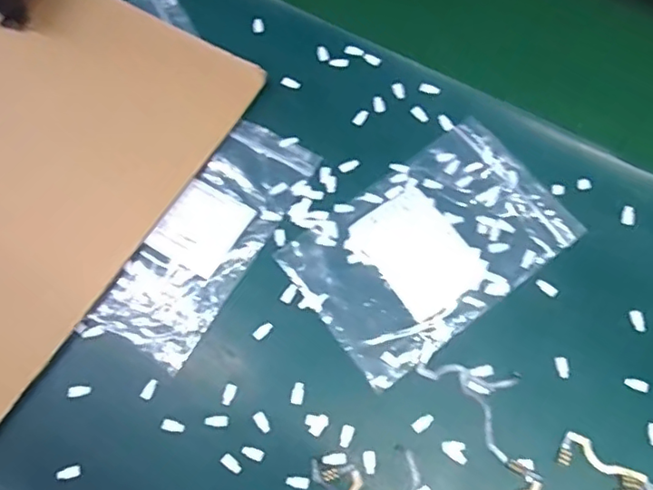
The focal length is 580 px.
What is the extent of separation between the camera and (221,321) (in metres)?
0.327

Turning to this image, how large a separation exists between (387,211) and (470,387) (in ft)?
0.360

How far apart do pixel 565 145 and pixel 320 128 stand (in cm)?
15.2

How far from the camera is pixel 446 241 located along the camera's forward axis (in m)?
0.339

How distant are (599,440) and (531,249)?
0.107 metres

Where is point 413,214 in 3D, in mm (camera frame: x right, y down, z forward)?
(51, -18, 347)

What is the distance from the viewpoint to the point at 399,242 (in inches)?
13.41

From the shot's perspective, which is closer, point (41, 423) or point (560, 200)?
point (41, 423)

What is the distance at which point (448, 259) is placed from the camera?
0.334m

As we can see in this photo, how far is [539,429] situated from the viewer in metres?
0.302

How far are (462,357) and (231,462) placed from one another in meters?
0.133

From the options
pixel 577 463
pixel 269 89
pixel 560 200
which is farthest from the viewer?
pixel 269 89

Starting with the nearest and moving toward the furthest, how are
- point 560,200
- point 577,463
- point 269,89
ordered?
point 577,463 < point 560,200 < point 269,89

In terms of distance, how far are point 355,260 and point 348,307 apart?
0.028 metres

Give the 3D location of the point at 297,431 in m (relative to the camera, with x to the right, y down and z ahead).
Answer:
(-0.015, 0.097, 0.304)

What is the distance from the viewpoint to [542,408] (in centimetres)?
30.6

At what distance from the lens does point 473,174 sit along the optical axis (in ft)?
1.168

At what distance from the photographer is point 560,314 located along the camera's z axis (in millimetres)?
326

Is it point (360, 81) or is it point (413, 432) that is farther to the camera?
point (360, 81)

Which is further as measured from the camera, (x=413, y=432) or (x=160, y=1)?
(x=160, y=1)

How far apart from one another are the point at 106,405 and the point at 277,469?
0.321ft

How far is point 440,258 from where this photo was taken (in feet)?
1.100

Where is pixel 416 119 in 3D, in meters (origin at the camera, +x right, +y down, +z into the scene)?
(0.057, -0.080, 0.371)
